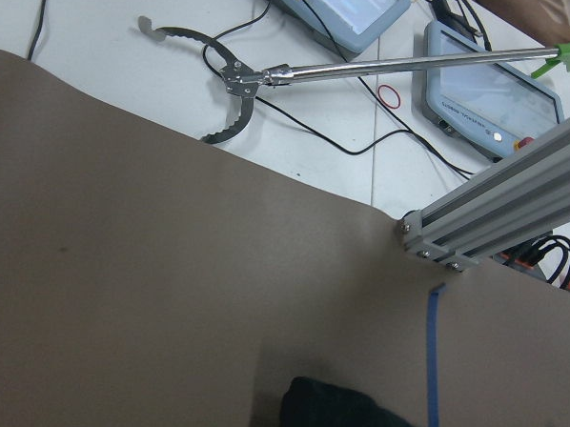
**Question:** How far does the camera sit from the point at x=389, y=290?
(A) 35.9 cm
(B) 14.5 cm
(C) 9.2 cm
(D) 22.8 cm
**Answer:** A

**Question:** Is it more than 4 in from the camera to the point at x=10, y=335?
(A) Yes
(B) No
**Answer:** A

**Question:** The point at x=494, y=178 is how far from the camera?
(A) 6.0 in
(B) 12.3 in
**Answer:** B

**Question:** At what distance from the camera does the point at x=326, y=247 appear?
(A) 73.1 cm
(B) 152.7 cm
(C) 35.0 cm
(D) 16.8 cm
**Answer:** C

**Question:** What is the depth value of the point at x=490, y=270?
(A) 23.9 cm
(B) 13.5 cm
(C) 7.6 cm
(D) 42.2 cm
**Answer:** D

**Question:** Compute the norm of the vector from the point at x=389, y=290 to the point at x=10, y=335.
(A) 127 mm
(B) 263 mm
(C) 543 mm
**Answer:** B

